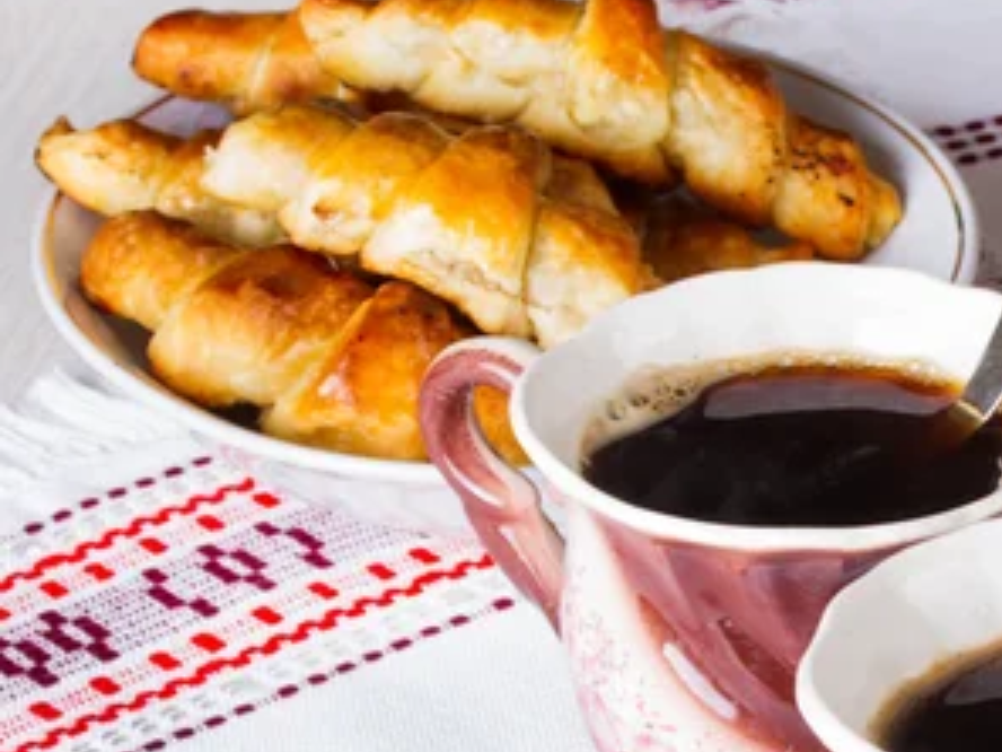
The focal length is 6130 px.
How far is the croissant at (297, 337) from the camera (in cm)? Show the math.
Edge pixels: (80, 275), (421, 385)
True span ≈ 5.9 cm
Span in pixels = sqrt((421 - 80)^2 + (385 - 275)^2) = 358 px
Depth = focal length * true span / span in pixels = 6130 * 5.9 / 358 = 101.0 cm
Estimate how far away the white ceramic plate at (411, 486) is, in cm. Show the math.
Edge pixels: (47, 320), (983, 260)
True span ≈ 15.9 cm
Span in pixels = sqrt((983 - 47)^2 + (320 - 260)^2) = 938 px
Depth = focal length * true span / span in pixels = 6130 * 15.9 / 938 = 103.9 cm
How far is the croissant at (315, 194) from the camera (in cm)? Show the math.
Edge pixels: (57, 124), (627, 298)
True span ≈ 9.9 cm
Span in pixels = sqrt((627 - 57)^2 + (298 - 124)^2) = 596 px
Depth = focal length * true span / span in pixels = 6130 * 9.9 / 596 = 101.8 cm
